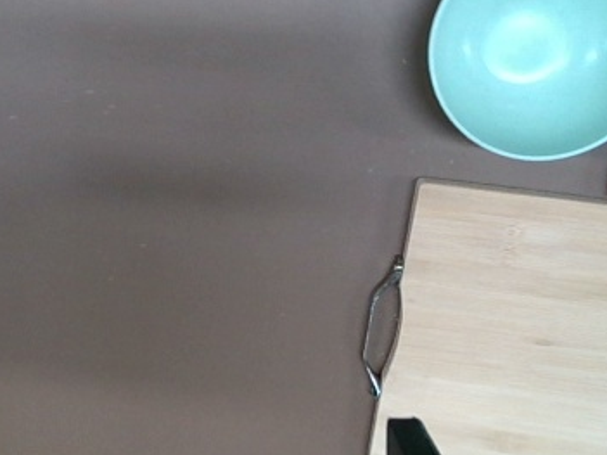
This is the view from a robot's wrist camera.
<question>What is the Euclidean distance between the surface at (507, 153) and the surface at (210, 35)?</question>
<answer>About 20.8 centimetres.</answer>
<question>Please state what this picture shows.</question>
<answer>The picture shows a light wooden board with a metal handle and a pale turquoise bowl, both partly in view on a brownish-grey surface.</answer>
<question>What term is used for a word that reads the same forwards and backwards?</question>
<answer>A palindrome.</answer>
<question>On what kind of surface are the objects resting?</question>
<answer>They are resting on a plain, brownish-grey surface.</answer>
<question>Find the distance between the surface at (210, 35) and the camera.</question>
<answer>About 44.9 centimetres.</answer>
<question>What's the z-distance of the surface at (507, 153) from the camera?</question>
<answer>About 41.7 centimetres.</answer>
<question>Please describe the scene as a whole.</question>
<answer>A plain brownish-grey surface fills much of the view, with its left side left empty. On the right lies a light wooden board with a metal handle on its edge, and a shiny turquoise bowl sits above it in the upper right corner. A dark object, probably part of a gripper, is visible at the bottom edge.</answer>
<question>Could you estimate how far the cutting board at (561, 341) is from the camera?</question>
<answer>About 50.1 centimetres.</answer>
